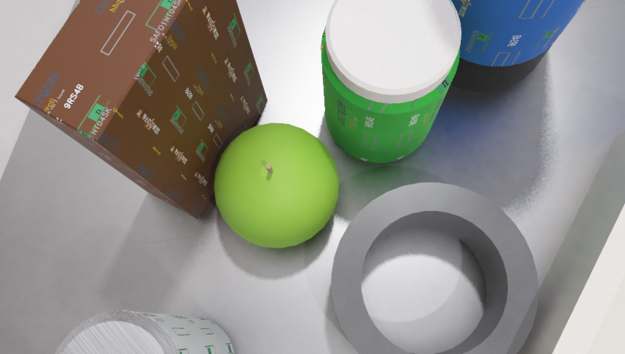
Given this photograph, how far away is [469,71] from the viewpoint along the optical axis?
376mm

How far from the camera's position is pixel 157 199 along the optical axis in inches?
15.46

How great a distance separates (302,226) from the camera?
1.097 feet

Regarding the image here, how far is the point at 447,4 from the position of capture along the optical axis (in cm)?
28.9

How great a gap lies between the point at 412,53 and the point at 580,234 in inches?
5.95

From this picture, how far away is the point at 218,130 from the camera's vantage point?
0.344 meters

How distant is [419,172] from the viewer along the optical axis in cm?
39.0

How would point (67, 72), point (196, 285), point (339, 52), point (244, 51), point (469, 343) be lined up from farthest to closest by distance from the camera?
point (196, 285)
point (469, 343)
point (244, 51)
point (339, 52)
point (67, 72)

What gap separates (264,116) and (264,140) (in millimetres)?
71

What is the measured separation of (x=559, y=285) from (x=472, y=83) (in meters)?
0.133

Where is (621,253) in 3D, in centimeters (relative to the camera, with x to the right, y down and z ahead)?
(14.8, 3.6, 30.0)

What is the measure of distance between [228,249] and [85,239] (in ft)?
0.295

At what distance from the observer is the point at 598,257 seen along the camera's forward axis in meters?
0.300

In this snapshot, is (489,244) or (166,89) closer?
(166,89)

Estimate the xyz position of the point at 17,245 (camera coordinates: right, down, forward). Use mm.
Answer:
(-184, 43, 390)

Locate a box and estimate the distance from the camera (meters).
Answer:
(152, 90), 0.248 meters

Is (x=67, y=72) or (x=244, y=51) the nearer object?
(x=67, y=72)

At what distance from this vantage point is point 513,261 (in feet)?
1.074
